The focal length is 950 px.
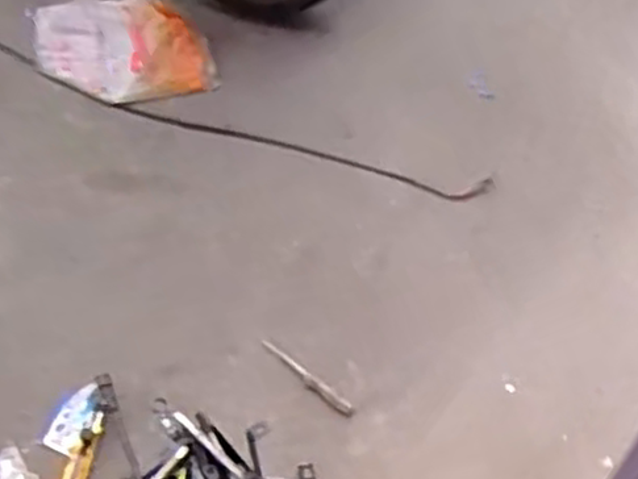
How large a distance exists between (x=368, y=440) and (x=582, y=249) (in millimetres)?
447

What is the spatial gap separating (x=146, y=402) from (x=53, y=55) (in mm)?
557

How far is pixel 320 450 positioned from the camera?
1.271 meters

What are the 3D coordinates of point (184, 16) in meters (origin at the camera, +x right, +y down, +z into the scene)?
(-0.208, -0.346, 1.481)

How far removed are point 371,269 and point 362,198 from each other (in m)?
0.116

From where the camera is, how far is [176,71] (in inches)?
58.11

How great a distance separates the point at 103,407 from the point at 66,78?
51.2 cm

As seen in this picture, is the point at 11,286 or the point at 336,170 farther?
the point at 336,170

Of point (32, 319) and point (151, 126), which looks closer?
point (32, 319)

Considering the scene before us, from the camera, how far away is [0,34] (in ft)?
4.683

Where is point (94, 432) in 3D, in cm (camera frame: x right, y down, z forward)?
(-30.1, 25.8, 125.9)

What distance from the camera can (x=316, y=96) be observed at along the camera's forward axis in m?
1.506

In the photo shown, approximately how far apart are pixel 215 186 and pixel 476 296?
427 millimetres

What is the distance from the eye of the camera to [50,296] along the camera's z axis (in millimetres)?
1302

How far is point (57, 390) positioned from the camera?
1.268m

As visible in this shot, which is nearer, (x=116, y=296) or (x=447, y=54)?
(x=116, y=296)

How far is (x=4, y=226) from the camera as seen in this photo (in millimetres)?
1349

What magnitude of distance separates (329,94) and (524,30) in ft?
1.204

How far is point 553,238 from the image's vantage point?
1.452 meters

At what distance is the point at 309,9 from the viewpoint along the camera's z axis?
1520 mm

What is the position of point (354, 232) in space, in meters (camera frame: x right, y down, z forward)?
(0.054, -0.011, 1.437)
